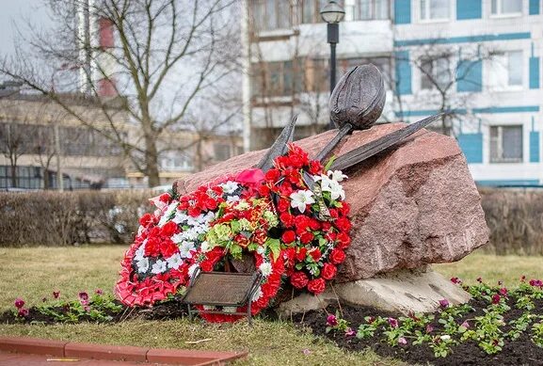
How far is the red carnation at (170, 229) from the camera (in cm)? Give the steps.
Edges: (161, 229), (178, 229)
Physical size ≈ 15.9 cm
Size in the image = 178 - 161 = 17 px
Focal length ≈ 790 px
Depth = focal length · physical size / size in the image = 790 · 15.9 / 17 = 738.9 cm
